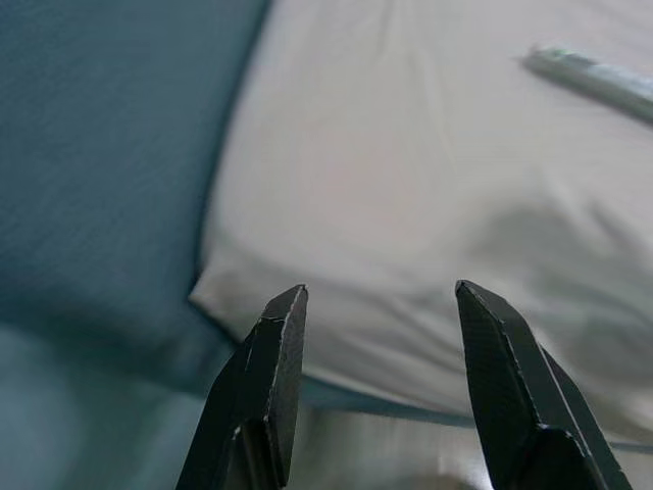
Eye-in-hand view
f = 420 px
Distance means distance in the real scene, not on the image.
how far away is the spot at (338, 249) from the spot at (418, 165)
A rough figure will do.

9 cm.

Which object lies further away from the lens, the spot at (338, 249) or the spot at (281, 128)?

The spot at (281, 128).

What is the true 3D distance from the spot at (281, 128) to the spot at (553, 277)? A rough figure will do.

21 cm.

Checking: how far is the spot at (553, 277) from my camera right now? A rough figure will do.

26 cm.

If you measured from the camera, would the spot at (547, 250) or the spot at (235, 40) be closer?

The spot at (547, 250).

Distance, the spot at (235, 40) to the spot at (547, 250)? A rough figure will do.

26 cm.

